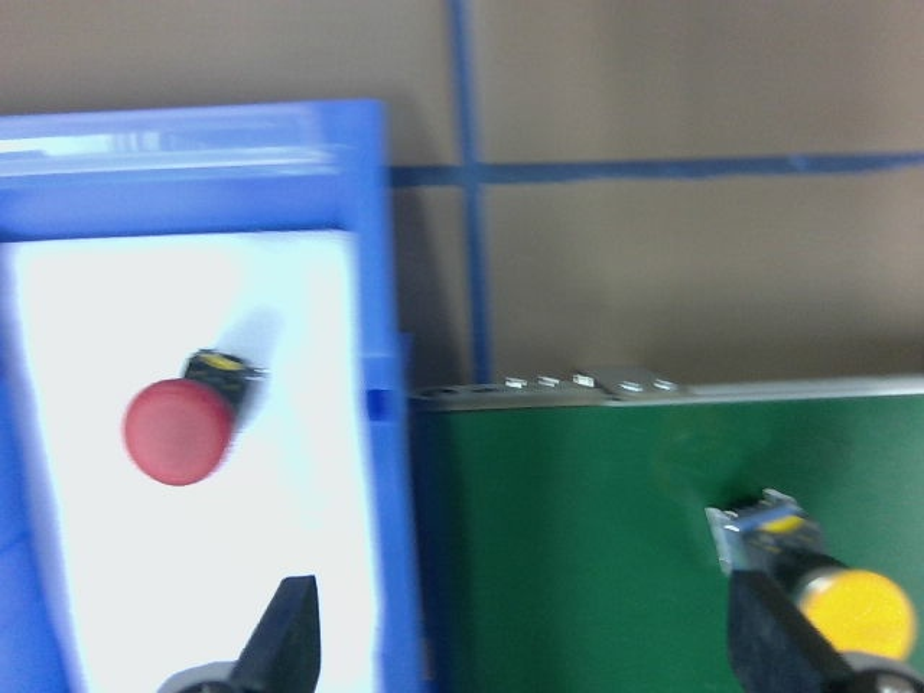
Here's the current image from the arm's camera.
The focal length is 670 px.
**Question:** As the image shows it, is the yellow button near (864, 614) left or right of the red button near (178, 419)?
**Answer:** Right.

**Question:** Quick one: the red button near (178, 419) narrower than 5 centimeters? Yes or no?
**Answer:** Yes.

**Question:** If someone slid the red button near (178, 419) over to the yellow button near (864, 614), would it travel up or down in the frame?
**Answer:** Down.

